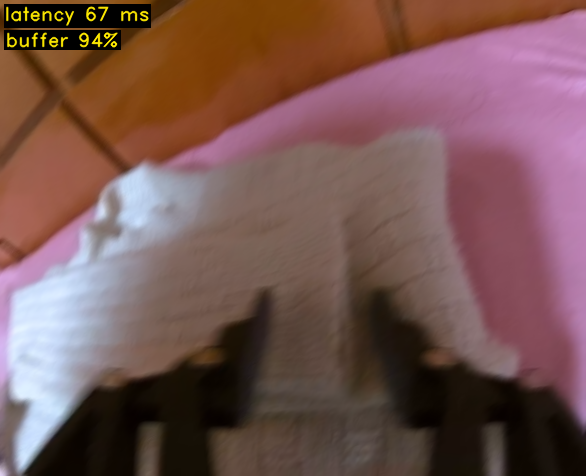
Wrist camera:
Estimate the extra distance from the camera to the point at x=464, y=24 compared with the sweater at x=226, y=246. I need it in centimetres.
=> 9.7 centimetres.
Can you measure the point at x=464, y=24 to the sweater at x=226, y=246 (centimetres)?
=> 36.1 centimetres.
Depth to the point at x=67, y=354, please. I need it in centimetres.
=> 19.0 centimetres.
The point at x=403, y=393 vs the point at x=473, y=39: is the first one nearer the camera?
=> Yes.
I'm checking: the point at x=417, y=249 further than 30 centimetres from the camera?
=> No.
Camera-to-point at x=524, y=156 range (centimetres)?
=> 15.9 centimetres.
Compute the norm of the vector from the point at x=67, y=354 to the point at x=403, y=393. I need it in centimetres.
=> 23.4 centimetres.
